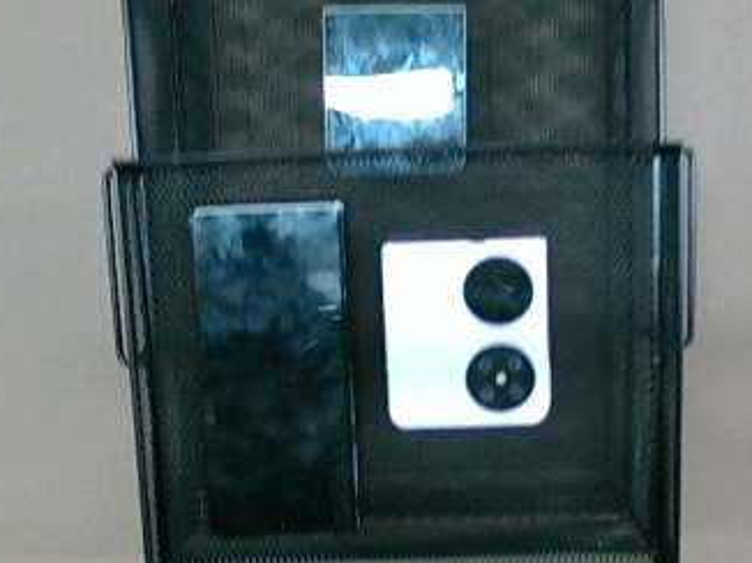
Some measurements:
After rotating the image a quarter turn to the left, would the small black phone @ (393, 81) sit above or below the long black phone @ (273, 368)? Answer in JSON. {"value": "above"}
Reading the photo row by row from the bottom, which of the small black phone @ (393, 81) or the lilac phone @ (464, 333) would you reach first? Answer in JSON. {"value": "the lilac phone"}
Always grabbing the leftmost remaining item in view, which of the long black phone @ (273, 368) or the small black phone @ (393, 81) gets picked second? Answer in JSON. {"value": "the small black phone"}
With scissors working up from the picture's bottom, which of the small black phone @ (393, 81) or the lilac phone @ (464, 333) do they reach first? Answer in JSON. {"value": "the lilac phone"}
